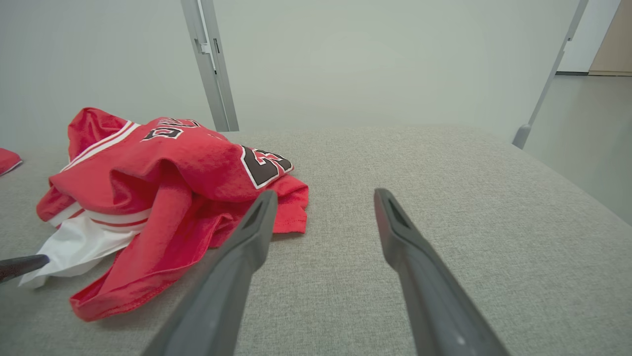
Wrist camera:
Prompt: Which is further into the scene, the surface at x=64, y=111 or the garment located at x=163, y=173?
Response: the surface at x=64, y=111

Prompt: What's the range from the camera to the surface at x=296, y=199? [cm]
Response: approximately 26.1 cm

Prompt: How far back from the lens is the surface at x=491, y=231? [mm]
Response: approximately 238 mm

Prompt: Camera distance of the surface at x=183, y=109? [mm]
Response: approximately 737 mm

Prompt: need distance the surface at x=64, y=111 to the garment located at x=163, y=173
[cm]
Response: approximately 87.5 cm

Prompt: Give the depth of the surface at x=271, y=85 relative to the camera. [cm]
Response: approximately 70.8 cm

